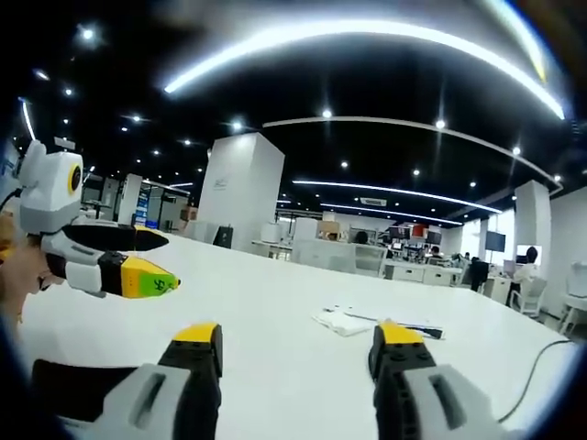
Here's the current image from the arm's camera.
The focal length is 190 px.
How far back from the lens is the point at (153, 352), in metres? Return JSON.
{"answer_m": 0.143}

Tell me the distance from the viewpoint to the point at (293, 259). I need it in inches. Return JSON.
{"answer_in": 44.6}

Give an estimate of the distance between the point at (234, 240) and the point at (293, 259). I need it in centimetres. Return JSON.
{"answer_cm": 180.2}

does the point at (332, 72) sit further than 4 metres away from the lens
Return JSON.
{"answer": false}

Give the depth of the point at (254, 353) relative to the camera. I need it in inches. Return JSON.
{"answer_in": 8.1}

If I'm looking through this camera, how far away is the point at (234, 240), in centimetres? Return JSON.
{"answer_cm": 270.7}

